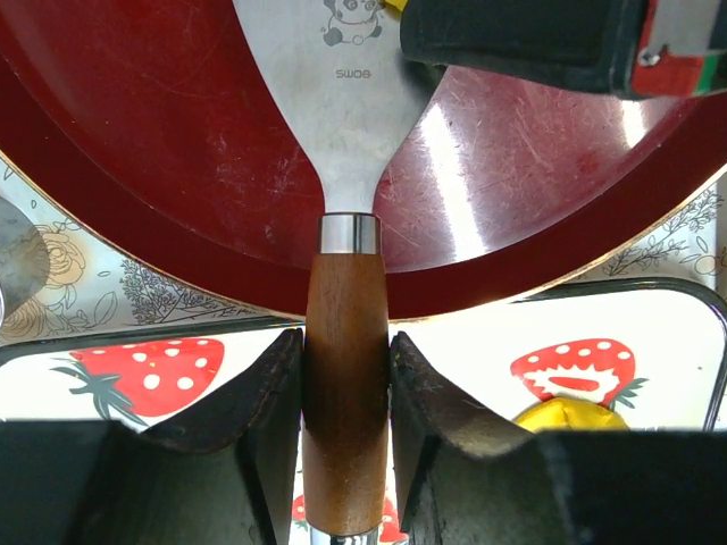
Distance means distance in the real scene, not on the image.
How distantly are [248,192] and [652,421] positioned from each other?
0.23 metres

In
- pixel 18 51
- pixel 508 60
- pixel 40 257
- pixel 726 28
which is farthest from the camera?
pixel 40 257

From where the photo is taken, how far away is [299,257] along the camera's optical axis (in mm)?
206

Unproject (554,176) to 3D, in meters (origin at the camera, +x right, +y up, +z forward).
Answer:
(0.074, 0.037, 0.192)

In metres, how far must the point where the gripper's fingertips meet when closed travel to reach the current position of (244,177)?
0.08

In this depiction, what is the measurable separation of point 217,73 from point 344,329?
11.1 centimetres

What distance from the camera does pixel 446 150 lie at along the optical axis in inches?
7.36

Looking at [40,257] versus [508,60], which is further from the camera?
[40,257]

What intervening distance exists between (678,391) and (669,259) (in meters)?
0.07

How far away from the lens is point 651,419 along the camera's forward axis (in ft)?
0.82

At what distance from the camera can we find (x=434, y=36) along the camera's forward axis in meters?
0.12

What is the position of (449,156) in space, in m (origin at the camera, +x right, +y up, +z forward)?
(0.033, 0.045, 0.188)

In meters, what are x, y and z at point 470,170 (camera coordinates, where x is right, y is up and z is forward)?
(0.041, 0.039, 0.191)

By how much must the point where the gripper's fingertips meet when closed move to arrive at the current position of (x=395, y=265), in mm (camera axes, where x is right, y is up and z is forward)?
(19, 23, 59)

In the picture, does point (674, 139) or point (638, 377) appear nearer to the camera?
point (674, 139)

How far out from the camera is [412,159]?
7.44 inches

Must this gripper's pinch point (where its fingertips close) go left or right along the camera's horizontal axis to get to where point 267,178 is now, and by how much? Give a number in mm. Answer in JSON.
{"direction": "left", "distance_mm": 32}

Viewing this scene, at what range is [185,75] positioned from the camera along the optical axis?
17.5 cm

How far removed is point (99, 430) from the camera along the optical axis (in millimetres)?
35

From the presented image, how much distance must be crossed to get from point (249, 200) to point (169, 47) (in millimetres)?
61

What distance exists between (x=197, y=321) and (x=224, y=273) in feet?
0.14

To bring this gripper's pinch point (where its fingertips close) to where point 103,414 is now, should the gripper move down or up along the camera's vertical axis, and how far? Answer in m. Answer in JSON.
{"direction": "down", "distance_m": 0.053}

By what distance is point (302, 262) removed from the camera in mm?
207

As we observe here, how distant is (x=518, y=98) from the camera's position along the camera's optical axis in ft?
0.59

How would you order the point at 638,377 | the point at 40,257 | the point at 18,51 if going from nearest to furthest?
1. the point at 18,51
2. the point at 40,257
3. the point at 638,377

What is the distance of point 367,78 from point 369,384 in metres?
0.08

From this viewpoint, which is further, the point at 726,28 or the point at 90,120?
the point at 90,120
